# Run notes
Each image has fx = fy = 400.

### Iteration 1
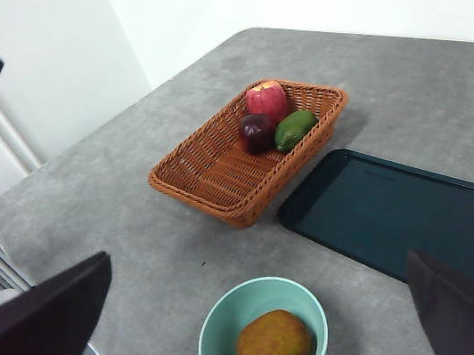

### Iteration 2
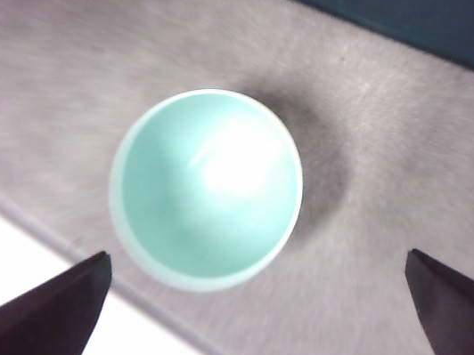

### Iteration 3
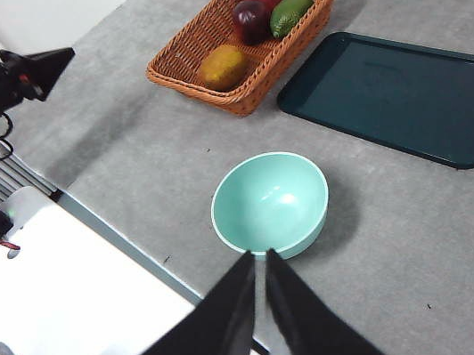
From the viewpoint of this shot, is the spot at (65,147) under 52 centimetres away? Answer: No.
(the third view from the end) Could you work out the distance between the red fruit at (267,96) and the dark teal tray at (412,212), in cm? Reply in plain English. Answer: That's roughly 29 centimetres.
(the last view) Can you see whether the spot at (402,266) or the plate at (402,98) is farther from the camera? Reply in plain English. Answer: The farther one is the plate at (402,98).
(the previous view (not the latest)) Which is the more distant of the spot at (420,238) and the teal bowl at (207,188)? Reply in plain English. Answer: The teal bowl at (207,188) sits farther back.
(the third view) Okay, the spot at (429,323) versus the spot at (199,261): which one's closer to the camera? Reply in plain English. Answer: The spot at (429,323) is closest.
